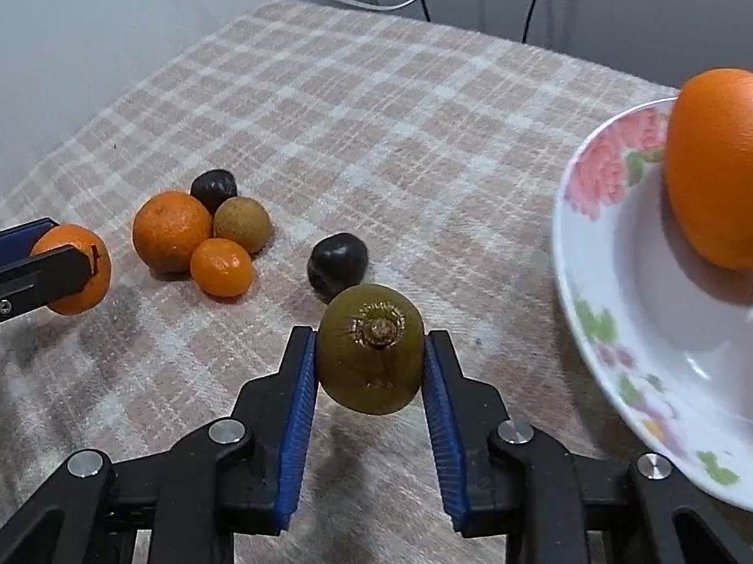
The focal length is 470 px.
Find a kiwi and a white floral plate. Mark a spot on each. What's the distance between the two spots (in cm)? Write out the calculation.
Kiwi: pixel (371, 332), depth ≈ 10.8 cm
White floral plate: pixel (675, 336), depth ≈ 13.6 cm
Gap across the image ≈ 11.0 cm
Depth gap = 13.6 - 10.8 = 2.8 cm
Straight-line distance = √(gap across the image² + depth gap²) = √(11.0² + 2.8²) = 11.4 cm
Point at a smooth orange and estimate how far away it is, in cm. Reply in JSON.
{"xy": [739, 147], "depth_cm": 11.6}
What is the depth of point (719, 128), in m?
0.123
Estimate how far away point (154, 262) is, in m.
0.198
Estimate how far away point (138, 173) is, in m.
0.273
